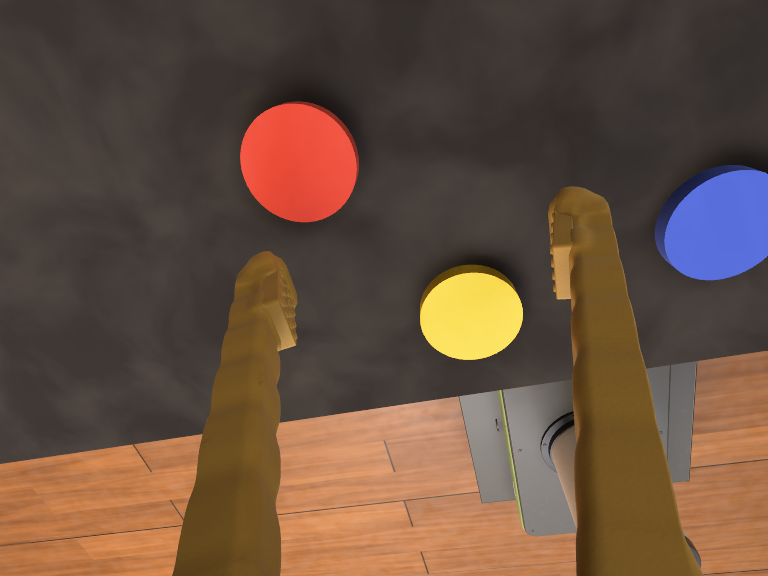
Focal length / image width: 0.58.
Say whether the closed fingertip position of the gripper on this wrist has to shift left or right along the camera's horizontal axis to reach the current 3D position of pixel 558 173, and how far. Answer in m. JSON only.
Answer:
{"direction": "right", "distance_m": 0.055}

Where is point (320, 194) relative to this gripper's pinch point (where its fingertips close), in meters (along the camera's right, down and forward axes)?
(-0.036, -0.022, 0.003)

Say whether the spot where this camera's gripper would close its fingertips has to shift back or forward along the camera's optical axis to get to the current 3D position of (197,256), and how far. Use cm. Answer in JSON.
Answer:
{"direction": "forward", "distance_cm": 2.8}

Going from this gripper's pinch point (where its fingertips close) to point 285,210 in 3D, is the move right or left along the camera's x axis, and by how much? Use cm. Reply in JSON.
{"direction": "left", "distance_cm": 5.0}

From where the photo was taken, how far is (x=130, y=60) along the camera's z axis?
6.50 inches

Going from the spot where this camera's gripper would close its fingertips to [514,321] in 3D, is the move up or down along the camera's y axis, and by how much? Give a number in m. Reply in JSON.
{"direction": "down", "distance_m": 0.029}

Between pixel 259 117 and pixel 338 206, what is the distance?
42 mm

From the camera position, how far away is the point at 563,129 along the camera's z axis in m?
0.167

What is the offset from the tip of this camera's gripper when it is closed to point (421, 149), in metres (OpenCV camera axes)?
(0.003, -0.039, 0.001)

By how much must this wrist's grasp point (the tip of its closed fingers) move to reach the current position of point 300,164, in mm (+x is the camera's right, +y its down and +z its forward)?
(-43, -32, -2)

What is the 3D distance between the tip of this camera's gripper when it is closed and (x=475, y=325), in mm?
49

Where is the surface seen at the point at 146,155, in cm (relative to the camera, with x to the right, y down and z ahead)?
(-9.4, -5.3, 18.1)

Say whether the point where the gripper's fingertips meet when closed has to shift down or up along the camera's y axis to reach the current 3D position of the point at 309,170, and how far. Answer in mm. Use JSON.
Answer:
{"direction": "up", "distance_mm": 30}

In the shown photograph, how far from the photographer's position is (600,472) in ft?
0.210

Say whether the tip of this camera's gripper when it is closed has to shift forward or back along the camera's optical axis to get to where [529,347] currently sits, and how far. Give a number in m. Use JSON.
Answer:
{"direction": "forward", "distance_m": 0.040}

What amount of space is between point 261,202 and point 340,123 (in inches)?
1.71

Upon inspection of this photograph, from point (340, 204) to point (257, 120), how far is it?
0.042 metres

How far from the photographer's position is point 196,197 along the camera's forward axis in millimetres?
188

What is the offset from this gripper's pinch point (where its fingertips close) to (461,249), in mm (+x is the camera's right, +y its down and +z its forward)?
(21, -2, 19)

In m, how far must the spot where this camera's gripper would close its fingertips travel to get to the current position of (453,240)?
0.025
